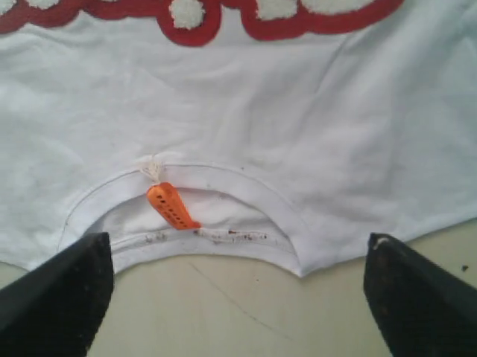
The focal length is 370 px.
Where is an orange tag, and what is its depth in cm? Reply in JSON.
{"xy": [165, 198], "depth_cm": 24.7}
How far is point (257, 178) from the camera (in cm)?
25.4
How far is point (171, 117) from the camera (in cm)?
24.5
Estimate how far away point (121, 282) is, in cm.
30.0
